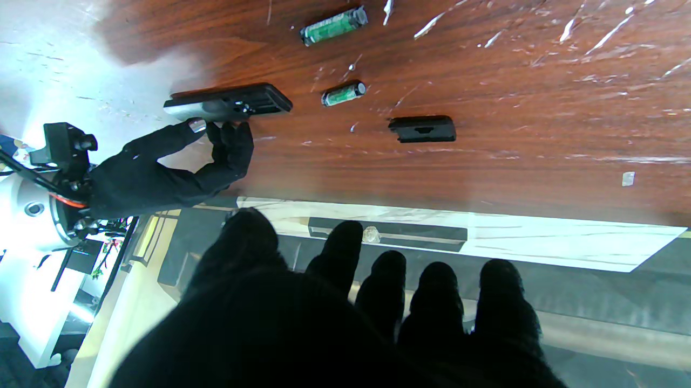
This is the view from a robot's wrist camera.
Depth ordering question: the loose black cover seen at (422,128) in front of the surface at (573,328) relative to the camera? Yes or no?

yes

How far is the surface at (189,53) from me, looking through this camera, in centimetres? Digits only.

21.7

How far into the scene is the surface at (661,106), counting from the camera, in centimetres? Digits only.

18.6

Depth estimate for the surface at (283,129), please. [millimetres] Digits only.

305

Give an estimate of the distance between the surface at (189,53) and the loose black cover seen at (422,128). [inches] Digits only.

7.6

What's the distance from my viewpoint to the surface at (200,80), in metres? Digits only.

0.249

